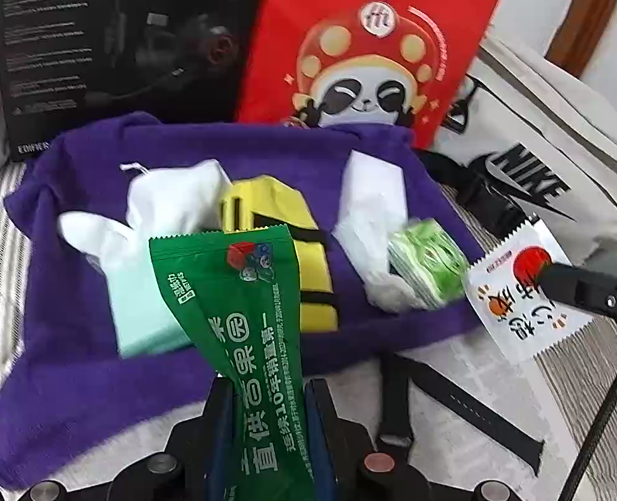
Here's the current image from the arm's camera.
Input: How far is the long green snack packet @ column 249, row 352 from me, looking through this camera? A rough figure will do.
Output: Maybe 12 centimetres.
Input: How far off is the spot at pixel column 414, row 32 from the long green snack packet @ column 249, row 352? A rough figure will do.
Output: Approximately 33 centimetres.
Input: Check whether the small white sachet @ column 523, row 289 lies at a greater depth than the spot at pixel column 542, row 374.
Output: no
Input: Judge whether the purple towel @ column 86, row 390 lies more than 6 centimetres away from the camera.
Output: yes
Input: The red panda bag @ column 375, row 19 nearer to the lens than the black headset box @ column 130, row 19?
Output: no
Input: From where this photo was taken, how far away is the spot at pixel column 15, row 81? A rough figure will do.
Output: Roughly 21 centimetres.
